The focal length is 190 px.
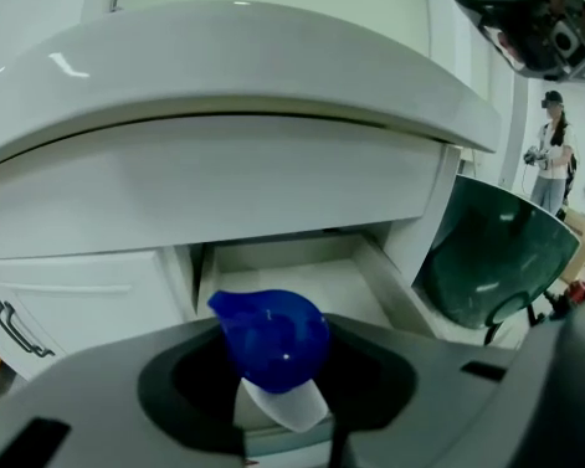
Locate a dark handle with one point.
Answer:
[13, 328]

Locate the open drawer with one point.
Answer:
[379,276]

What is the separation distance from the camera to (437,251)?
79.9cm

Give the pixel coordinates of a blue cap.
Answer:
(270, 339)

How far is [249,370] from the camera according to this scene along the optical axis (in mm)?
73

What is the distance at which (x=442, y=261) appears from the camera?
0.761 metres

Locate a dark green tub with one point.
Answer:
[497, 257]

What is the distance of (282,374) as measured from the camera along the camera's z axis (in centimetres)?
7.3
